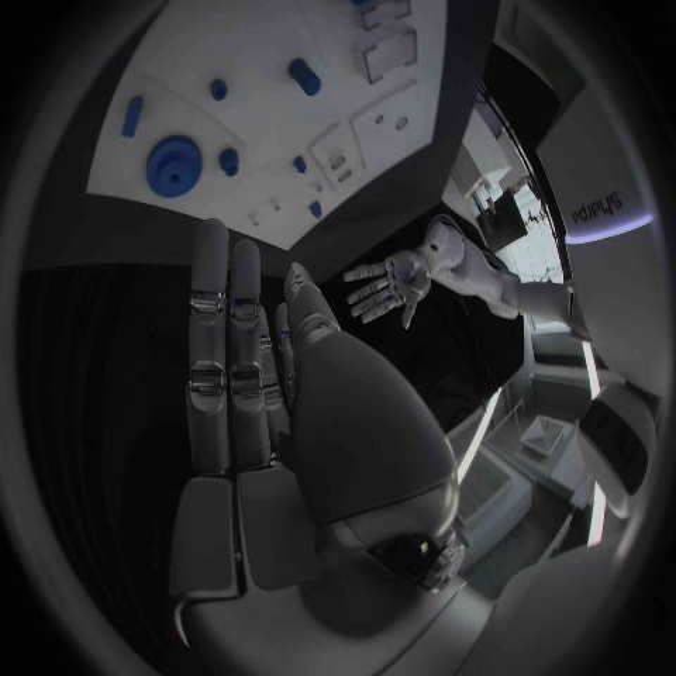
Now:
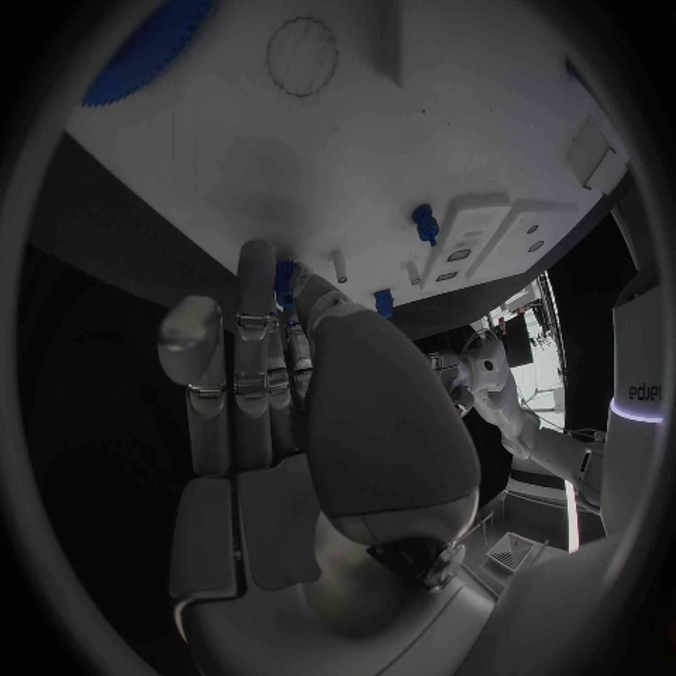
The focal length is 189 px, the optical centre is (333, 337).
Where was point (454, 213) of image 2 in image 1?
[312, 152]
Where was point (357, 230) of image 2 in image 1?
[274, 185]
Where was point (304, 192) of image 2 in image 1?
[246, 185]
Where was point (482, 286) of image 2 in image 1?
[399, 170]
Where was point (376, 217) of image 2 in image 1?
[278, 176]
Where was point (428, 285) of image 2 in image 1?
[338, 186]
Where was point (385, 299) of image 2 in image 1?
[314, 208]
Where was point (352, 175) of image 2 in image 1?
[259, 171]
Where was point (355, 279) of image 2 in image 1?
[290, 205]
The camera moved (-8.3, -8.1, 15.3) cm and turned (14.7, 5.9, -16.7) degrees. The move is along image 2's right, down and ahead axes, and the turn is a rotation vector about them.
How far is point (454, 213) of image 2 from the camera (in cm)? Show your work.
In image 1: (312, 152)
Lens distortion: too large to triangulate
Depth by eye ≈ 10.2 cm
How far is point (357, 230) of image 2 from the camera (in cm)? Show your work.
In image 1: (274, 185)
Lens distortion: too large to triangulate
Depth by eye ≈ 11.6 cm
